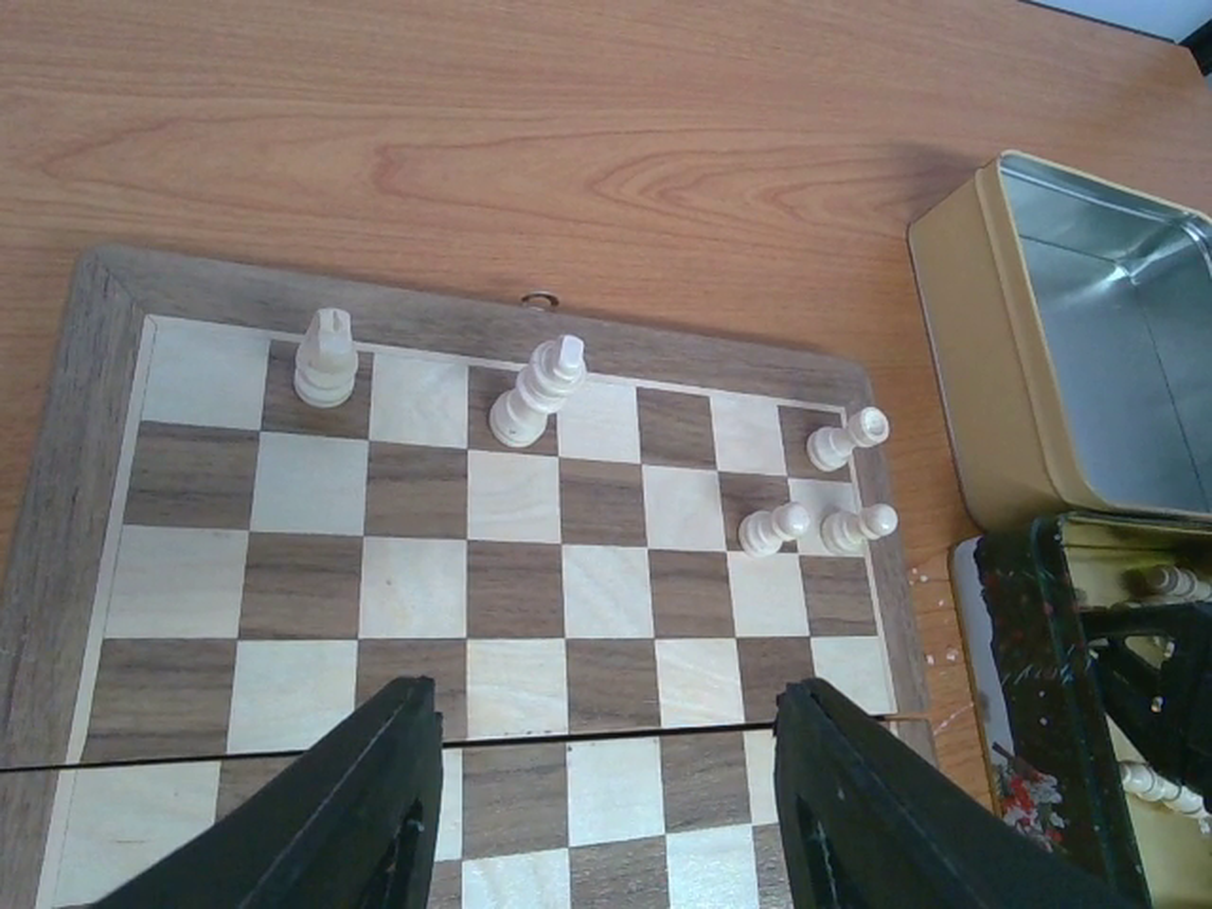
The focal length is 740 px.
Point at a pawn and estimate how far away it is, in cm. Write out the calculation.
Position in the image: (830, 445)
Endpoints: (811, 457), (888, 419)
Size in the image = √((888 - 811)² + (457 - 419)²) = 86 px
Actual size ≈ 3.2 cm
Depth = focal length × actual size / size in the image = 740 × 3.2 / 86 = 27.5 cm
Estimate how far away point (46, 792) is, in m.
0.169
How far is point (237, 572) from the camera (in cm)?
19.9
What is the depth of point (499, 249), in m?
0.296
